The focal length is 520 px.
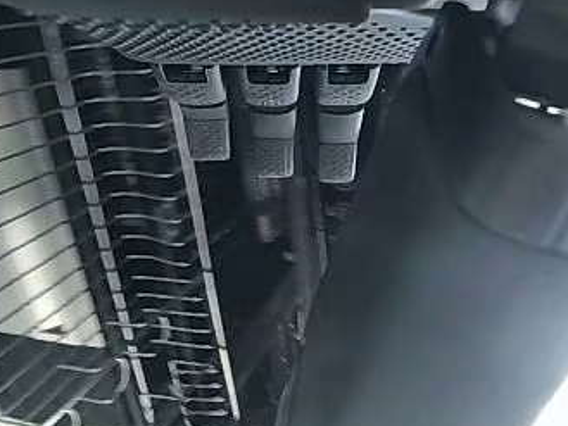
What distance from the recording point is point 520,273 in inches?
2.83

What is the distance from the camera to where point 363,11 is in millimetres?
66

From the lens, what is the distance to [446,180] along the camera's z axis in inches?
2.84

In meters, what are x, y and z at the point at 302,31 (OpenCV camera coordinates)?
(0.004, -0.037, 0.105)

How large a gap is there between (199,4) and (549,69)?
45 mm

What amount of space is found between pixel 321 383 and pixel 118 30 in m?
0.07

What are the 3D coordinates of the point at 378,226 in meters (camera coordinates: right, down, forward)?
(0.015, 0.002, 0.080)

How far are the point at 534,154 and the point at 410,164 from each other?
17mm

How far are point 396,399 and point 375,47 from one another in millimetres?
69

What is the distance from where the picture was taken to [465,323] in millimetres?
79

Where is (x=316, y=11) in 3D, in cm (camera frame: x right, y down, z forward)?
(0.4, -2.6, 6.5)

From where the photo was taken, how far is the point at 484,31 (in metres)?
0.07

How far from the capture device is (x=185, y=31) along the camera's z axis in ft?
0.33

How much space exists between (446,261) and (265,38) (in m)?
0.06

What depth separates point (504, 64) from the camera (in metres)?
0.06

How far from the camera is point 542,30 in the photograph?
0.06 metres

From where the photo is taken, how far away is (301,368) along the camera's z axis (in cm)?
10.2

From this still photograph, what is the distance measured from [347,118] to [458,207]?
0.323 ft
